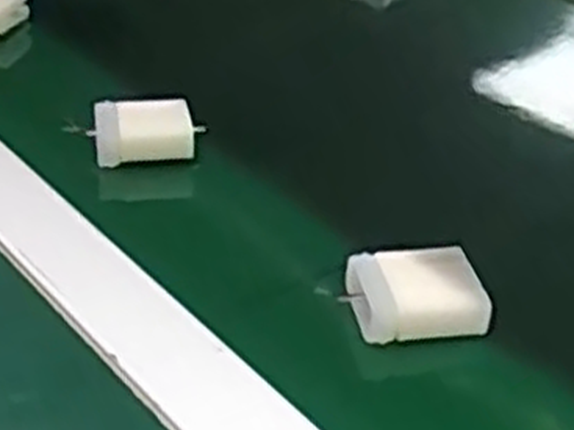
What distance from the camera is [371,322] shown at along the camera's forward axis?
1.384 feet

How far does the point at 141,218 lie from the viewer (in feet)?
1.856

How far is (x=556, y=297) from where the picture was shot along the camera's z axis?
2.170 metres

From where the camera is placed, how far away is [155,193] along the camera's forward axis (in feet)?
1.802

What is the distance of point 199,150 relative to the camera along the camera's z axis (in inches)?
21.61

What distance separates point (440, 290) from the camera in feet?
1.430

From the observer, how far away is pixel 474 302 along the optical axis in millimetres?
427

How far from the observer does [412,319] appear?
1.392 ft
